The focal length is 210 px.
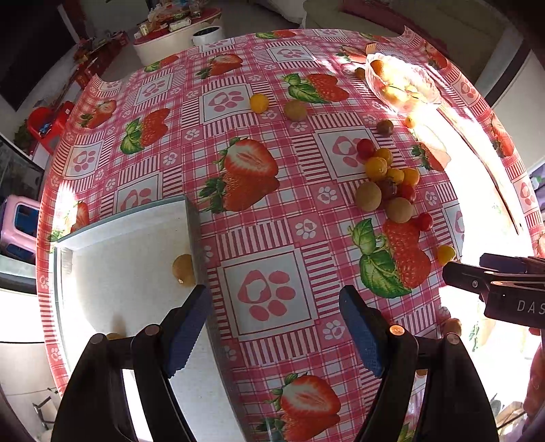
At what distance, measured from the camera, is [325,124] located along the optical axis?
8.55 inches

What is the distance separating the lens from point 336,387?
0.144 m

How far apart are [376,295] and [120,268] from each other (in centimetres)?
25.1

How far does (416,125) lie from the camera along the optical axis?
0.679 ft

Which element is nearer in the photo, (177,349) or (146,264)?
(177,349)

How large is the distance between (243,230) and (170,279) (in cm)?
8.2

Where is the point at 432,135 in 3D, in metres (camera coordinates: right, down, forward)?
(0.227, -0.139, 0.215)

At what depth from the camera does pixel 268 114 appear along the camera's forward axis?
22.3cm

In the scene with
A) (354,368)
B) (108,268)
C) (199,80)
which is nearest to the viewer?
(354,368)

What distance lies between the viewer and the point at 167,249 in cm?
17.9

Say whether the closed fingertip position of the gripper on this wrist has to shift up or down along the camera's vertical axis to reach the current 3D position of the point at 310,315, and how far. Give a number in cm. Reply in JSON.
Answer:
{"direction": "down", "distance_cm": 3.5}

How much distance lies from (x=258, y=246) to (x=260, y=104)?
162 mm

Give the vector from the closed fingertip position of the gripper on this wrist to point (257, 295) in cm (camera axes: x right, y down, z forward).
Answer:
(-1.4, 1.8, 3.8)

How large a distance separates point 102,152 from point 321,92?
1.104 feet

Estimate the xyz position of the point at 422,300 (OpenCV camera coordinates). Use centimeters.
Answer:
(14.5, 6.7, 16.1)

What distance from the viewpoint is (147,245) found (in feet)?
0.593

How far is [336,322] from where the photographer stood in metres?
0.161

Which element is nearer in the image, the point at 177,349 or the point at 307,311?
the point at 177,349

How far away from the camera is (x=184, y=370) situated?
14.8cm

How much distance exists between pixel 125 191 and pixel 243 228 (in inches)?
6.25

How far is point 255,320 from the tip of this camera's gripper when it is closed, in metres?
0.053

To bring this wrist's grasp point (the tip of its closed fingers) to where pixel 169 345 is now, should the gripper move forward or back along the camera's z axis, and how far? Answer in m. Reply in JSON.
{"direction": "back", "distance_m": 0.067}

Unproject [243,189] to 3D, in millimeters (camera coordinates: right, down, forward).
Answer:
(-29, -40, 194)

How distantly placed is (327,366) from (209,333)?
10.3 cm

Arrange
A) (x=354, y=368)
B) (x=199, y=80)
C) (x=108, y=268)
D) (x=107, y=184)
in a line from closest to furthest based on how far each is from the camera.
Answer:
(x=354, y=368)
(x=108, y=268)
(x=107, y=184)
(x=199, y=80)

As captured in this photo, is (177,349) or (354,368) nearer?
(177,349)

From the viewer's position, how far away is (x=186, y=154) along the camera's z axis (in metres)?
0.211
